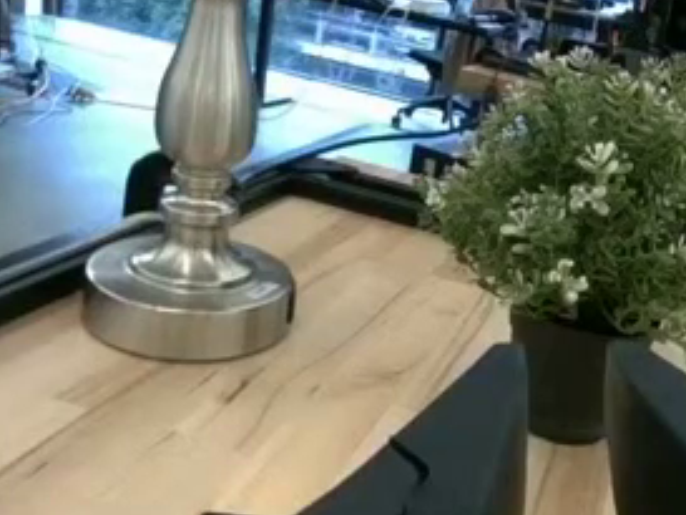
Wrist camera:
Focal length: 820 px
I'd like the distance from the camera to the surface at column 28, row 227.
Approximately 292.9 cm.
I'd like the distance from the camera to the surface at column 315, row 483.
Approximately 40.7 cm.
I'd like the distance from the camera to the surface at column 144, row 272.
Approximately 52.2 cm.
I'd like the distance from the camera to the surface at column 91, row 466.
Approximately 40.3 cm.
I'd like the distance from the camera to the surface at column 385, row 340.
Approximately 56.3 cm.
